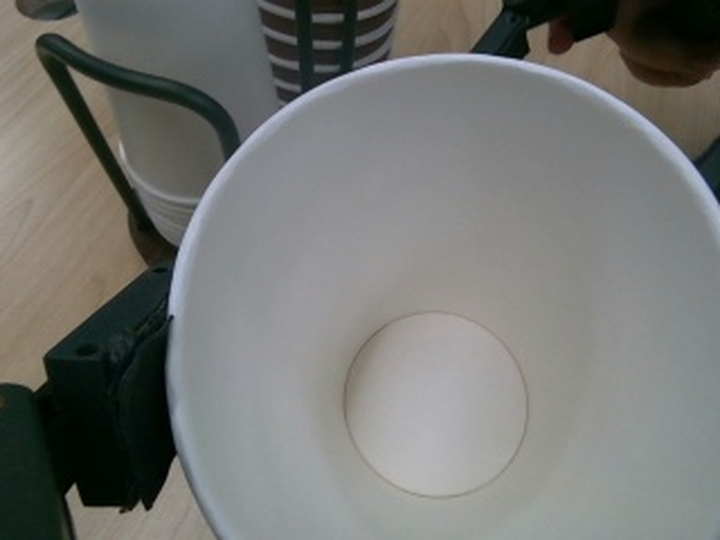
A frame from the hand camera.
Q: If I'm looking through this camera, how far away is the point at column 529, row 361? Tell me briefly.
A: Roughly 114 millimeters from the viewpoint.
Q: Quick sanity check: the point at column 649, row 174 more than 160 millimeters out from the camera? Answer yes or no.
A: No
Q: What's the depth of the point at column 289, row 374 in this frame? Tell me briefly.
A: The camera is 98 millimeters from the point at column 289, row 374.
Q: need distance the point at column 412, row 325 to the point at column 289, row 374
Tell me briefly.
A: Somewhere around 46 millimeters.
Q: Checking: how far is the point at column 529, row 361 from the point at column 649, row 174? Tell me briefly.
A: It's about 55 millimeters.
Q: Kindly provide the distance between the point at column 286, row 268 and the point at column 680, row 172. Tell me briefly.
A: It comes to 67 millimeters.
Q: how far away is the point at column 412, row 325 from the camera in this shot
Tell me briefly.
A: Looks like 133 millimeters.
